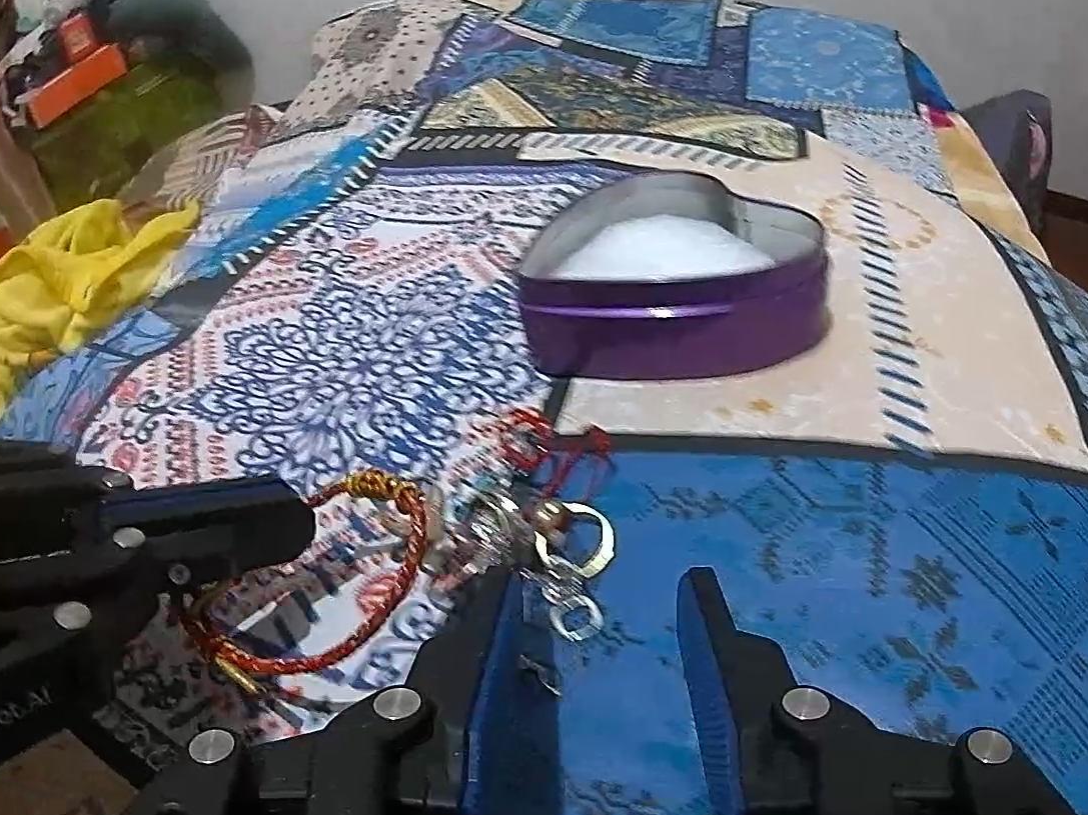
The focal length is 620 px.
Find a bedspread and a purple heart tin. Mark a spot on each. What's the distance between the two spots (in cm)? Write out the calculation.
Bedspread: at (969, 521), depth: about 12.7 cm
Purple heart tin: at (708, 326), depth: about 17.2 cm
Gap in the image plane: about 7.7 cm
Depth gap = 17.2 - 12.7 = 4.5 cm
Straight-line distance = sqrt(gap in the image plane^2 + depth gap^2) = sqrt(7.7^2 + 4.5^2) = 8.9 cm
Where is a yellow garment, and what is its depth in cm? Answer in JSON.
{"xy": [79, 268], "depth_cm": 47.4}
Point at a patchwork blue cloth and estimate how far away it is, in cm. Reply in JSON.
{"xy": [808, 60], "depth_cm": 58.0}
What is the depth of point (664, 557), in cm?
14.1
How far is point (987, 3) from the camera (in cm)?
95.0
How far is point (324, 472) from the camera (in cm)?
18.1
